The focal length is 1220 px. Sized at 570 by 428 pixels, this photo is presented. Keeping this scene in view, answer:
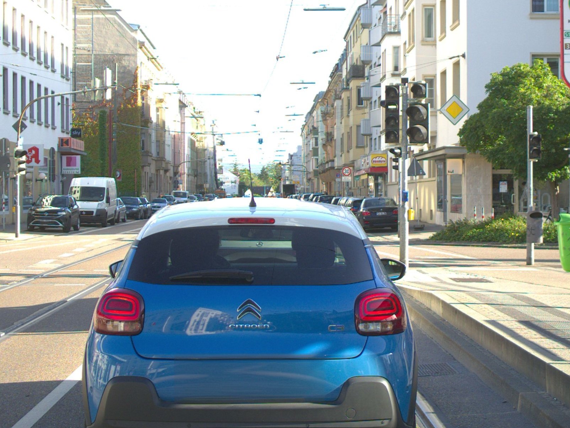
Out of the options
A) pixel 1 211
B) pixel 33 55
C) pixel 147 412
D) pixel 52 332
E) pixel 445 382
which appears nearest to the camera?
pixel 147 412

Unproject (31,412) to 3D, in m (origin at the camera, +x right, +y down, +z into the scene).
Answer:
(-1.74, 1.35, 8.40)

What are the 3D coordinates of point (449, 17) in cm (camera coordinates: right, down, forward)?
(752, -891, 5570)

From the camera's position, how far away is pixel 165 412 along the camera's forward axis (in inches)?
230

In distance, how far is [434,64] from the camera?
56568 millimetres

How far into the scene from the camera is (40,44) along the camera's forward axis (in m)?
62.0

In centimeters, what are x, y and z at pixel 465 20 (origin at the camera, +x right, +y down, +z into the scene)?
(763, -810, 5154)

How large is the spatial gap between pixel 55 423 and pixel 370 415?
9.89 ft

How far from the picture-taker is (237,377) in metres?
5.85

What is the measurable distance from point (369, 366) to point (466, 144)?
4194cm

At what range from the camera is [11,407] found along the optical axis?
28.4 ft

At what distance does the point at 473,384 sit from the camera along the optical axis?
9.82 meters

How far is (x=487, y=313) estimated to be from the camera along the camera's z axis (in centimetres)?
1229

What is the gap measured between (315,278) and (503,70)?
1708 inches

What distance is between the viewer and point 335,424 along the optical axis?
228 inches

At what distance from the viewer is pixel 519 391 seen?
8733mm

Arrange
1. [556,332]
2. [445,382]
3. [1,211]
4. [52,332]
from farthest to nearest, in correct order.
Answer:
[1,211] → [52,332] → [556,332] → [445,382]

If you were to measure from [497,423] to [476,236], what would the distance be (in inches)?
1260

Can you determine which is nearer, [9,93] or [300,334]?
[300,334]

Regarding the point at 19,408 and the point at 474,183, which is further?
the point at 474,183

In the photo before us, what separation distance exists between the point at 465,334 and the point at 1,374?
4.60 meters

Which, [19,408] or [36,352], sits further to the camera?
[36,352]

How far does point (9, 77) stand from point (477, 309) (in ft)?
150
